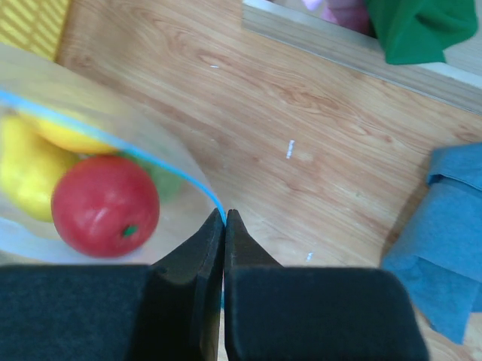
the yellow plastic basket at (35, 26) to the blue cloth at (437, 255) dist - 0.531 m.
